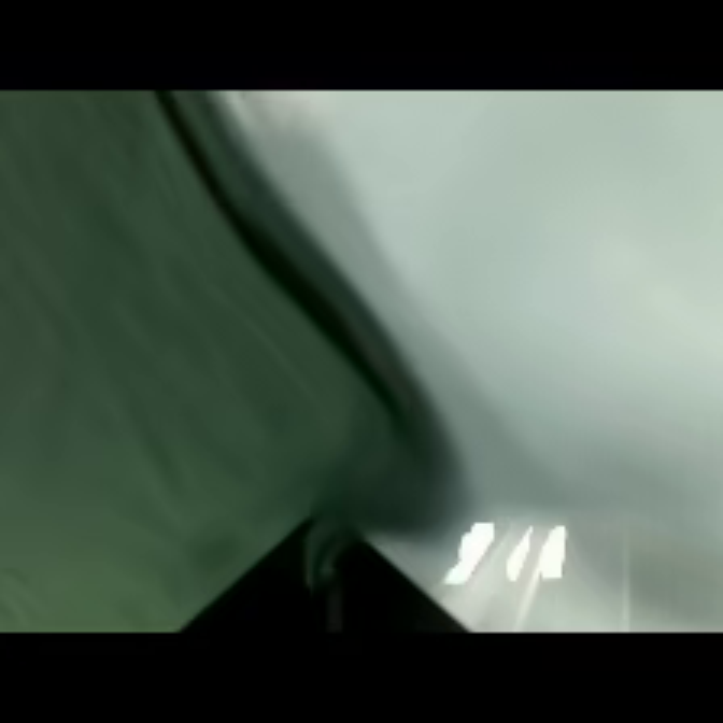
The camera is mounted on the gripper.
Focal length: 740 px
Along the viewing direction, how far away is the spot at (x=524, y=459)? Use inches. 6.0 in
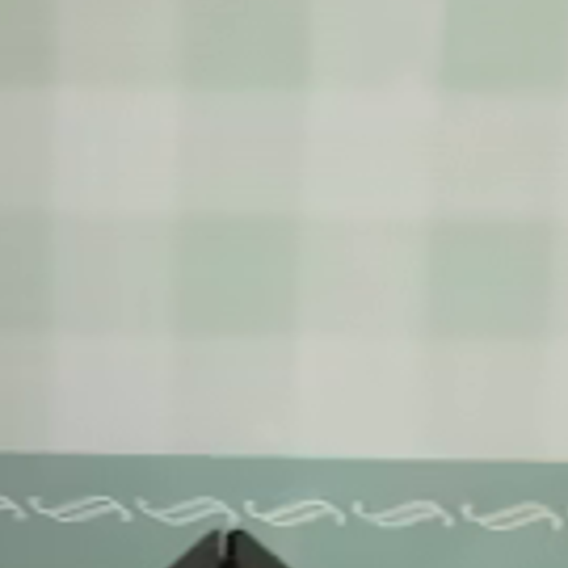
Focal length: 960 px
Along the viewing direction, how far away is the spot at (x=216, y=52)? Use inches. 12.5 in
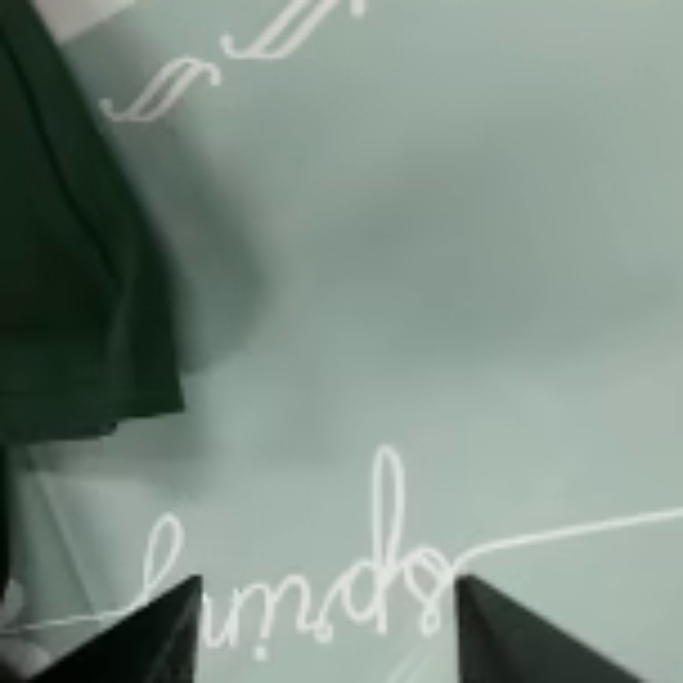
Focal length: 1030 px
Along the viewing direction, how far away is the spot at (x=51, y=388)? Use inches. 10.5 in
